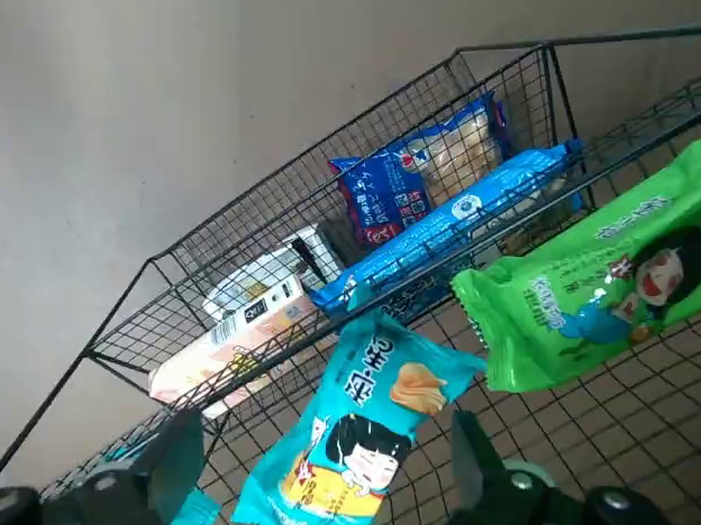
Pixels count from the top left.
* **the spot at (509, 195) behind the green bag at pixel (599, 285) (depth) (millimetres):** 175
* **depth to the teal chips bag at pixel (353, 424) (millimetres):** 153
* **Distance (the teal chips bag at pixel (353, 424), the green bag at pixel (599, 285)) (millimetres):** 95
